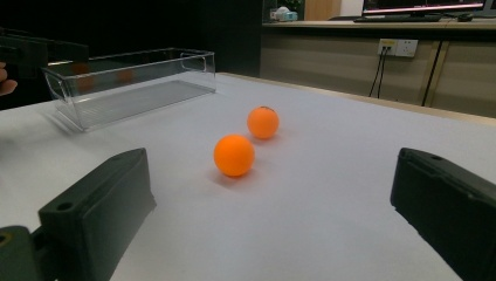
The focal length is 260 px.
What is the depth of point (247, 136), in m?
0.332
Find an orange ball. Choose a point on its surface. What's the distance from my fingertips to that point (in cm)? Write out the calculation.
Where the fingertips would meet: pixel (267, 155), depth ≈ 11.2 cm
Orange ball: pixel (234, 150), depth ≈ 23.0 cm
Ahead = object depth - fingertip depth = 23.0 - 11.2 = 11.8 cm
Right of the fingertips ≈ -2.1 cm
Down from the fingertips ≈ 0.3 cm
Total distance = √(ahead² + right² + down²) = √(11.8² + (-2.1)² + 0.3²) = 12.0 cm
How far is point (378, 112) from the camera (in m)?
0.385
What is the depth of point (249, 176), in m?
0.251
